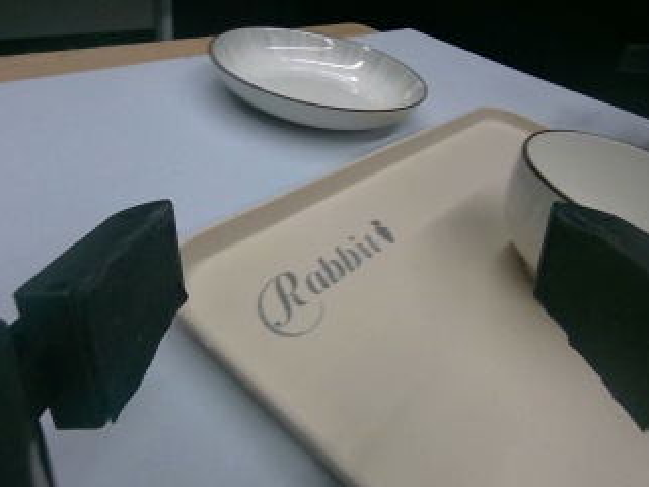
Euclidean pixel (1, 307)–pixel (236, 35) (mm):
301
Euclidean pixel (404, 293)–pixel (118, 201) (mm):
156
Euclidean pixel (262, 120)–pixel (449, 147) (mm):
151
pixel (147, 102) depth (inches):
13.0
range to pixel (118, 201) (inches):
9.2
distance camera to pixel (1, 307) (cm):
17.1
